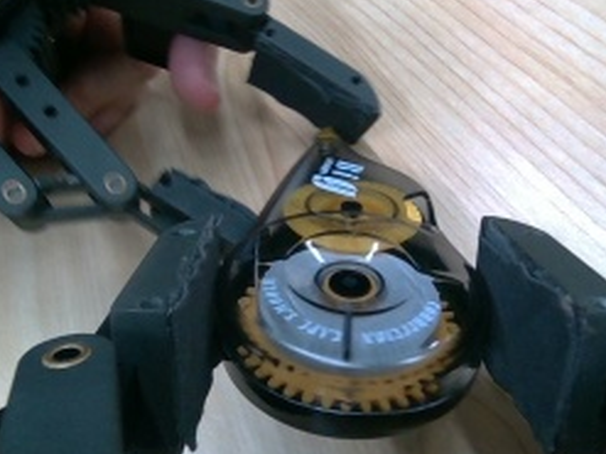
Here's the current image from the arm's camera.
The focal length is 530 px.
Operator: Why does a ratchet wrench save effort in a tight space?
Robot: It turns a fastener in one direction and swings back freely, so you don't have to lift it off and reposition it.
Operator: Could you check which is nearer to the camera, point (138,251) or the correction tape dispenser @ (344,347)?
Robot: the correction tape dispenser @ (344,347)
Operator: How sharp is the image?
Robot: Rather soft and slightly blurry
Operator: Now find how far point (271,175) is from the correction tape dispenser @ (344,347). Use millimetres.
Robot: 104 mm
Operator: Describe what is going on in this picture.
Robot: Black gripper jaws are positioned on either side of a teardrop-shaped plastic dispenser with gears visible inside it. A second dark, jointed gripper reaches in from the upper left, with part of a person's hand behind it. Everything is set against a light wood-grain surface.
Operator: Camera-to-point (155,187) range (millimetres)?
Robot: 132 mm
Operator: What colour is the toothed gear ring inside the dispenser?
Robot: Orange-yellow
